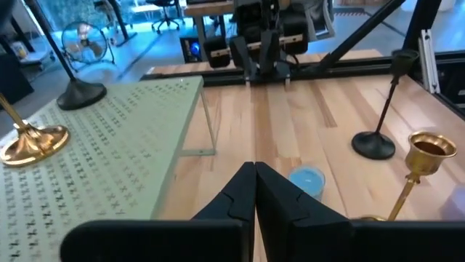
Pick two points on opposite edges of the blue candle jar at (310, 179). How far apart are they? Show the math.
Real span ~ 4.6 cm
Edges: (295, 169), (322, 188)
Span in the image = sqrt((322 - 295)**2 + (188 - 169)**2) = 33 px
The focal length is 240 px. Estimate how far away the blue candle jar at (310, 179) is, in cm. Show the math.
Depth = focal length * real span / span in the image = 240 * 4.6 / 33 = 33.5 cm
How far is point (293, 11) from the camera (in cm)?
42.4
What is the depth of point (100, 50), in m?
3.651
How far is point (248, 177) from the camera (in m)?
0.086
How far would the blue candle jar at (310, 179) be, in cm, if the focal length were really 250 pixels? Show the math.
Depth = focal length * real span / span in the image = 250 * 4.6 / 33 = 34.8 cm
